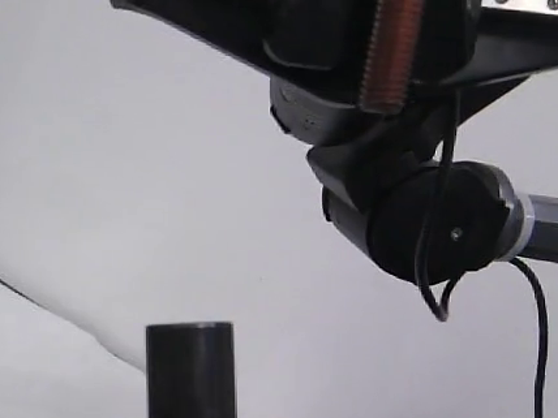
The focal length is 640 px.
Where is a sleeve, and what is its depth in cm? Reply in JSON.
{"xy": [190, 391], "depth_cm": 11.3}
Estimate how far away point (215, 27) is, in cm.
20.4
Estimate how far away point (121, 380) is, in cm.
76.2
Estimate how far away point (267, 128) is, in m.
0.694
